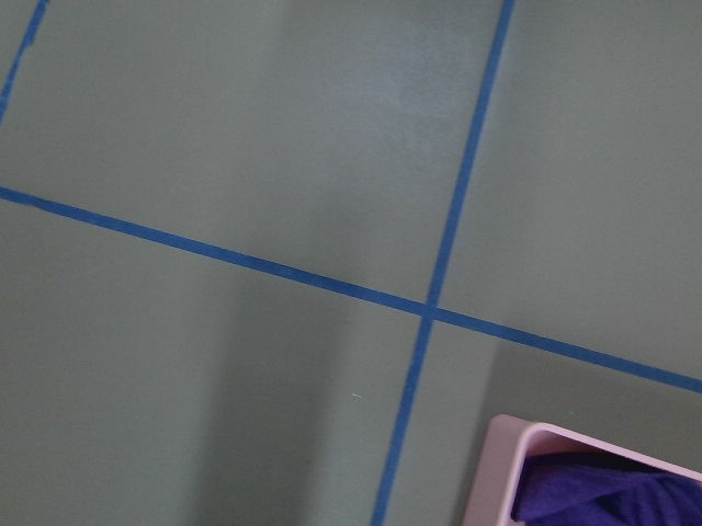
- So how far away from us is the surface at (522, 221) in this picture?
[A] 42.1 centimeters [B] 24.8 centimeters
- A
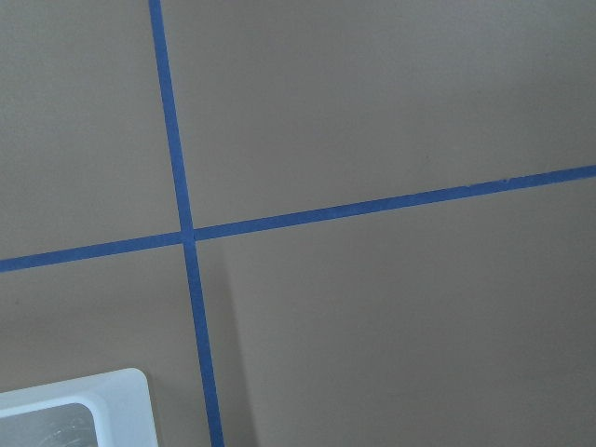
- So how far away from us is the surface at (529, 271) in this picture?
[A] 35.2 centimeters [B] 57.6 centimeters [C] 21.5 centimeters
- A
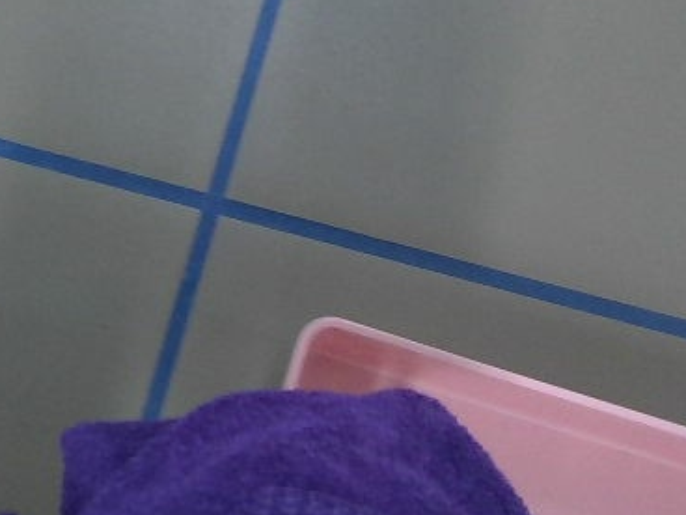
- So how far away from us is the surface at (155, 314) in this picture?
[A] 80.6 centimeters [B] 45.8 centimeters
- B
